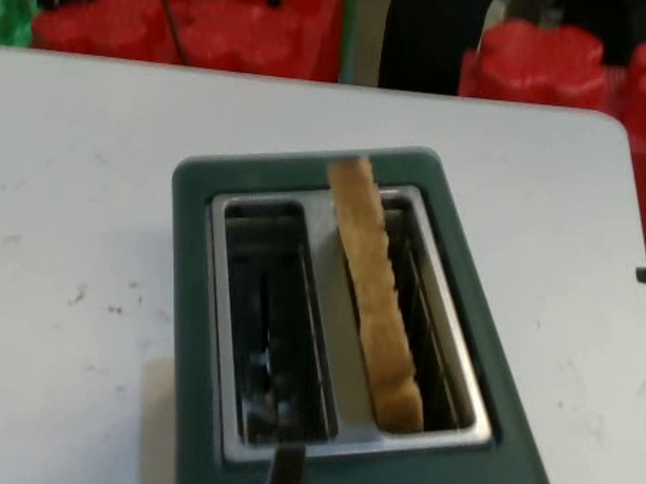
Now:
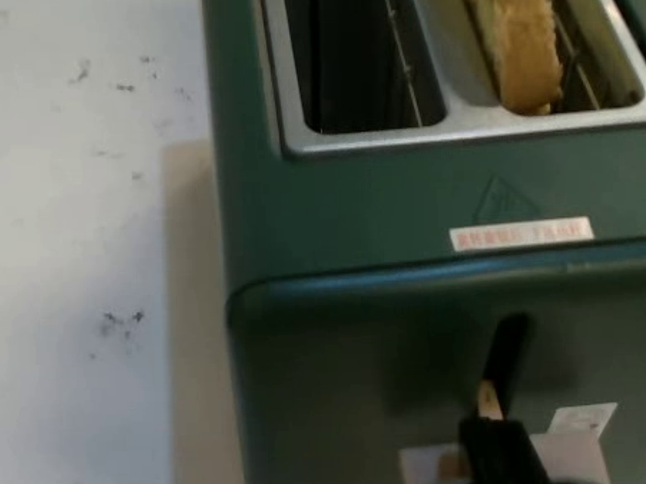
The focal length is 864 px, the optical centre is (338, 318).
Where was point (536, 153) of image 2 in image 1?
[396, 467]
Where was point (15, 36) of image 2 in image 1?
[25, 259]
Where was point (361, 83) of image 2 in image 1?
[299, 347]
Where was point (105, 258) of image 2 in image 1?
[87, 463]
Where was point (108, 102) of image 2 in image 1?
[99, 322]
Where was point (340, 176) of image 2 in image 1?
[259, 481]
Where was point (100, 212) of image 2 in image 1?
[87, 421]
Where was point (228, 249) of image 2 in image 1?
out of view
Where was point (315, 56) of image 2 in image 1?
[265, 323]
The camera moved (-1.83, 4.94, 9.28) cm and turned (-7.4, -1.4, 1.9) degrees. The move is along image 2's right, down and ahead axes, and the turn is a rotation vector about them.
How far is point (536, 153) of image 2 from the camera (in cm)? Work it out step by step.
Same point in image 1: (396, 467)
Lens distortion: small
With the camera's turn undone = (396, 467) rotated by (7.4, 1.4, -1.9) degrees = (419, 352)
Parallax in y = 352 - 153 = 199 px
Pixels from centre = 352 - 318 = 34 px
Depth = (focal length × move down - pixels from centre × move ahead) / parallax = (864 × 4.94 - 34 × 9.28) / 199 = (4268.16 - 315.52) / 199 = 3952.64 / 199 = 19.9 cm
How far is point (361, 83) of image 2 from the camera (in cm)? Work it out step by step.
Same point in image 1: (299, 347)
Lens distortion: small
With the camera's turn undone = (299, 347) rotated by (7.4, 1.4, -1.9) degrees = (319, 236)
Parallax in y = 236 - 83 = 153 px
Pixels from centre = 236 - 318 = -82 px
Depth = (focal length × move down - pixels from centre × move ahead) / parallax = (864 × 4.94 - (-82) × 9.28) / 153 = (4268.16 - (-760.96)) / 153 = 5029.12 / 153 = 32.9 cm
